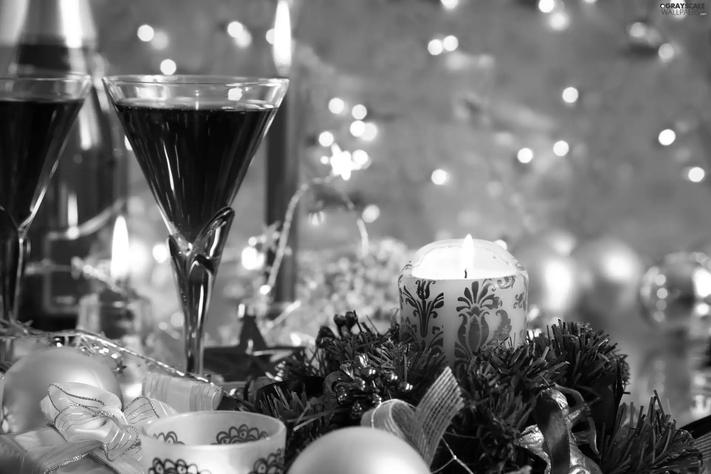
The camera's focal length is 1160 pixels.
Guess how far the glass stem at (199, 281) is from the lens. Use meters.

0.664 m

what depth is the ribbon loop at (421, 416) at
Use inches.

20.4 in

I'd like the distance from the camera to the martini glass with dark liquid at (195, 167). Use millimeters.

658 mm

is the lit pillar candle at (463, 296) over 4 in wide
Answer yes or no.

No

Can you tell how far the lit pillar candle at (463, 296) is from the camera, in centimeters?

58.1 cm

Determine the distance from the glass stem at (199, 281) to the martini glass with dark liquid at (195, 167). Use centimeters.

6.6 cm

